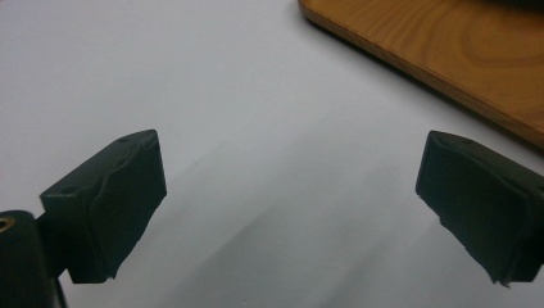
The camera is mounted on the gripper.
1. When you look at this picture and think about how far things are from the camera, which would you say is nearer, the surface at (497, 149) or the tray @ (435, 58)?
the surface at (497, 149)
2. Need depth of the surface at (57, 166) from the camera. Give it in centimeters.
about 14.5 cm
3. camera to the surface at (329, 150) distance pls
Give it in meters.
about 0.134 m
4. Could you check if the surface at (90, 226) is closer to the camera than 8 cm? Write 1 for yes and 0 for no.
1
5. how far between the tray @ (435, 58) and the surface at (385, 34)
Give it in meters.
about 0.034 m
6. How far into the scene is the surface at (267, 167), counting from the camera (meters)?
about 0.132 m
